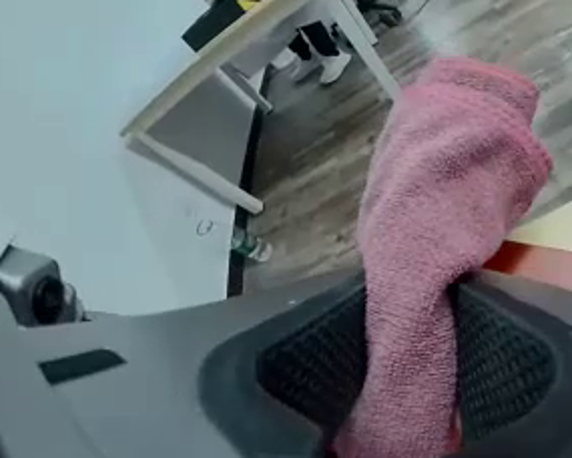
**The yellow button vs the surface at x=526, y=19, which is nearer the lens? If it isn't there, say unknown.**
unknown

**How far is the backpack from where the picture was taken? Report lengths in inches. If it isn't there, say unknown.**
unknown

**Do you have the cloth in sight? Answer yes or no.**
yes

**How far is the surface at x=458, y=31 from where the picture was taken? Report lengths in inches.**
I'd say 46 inches.

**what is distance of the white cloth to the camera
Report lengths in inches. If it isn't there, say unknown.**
unknown

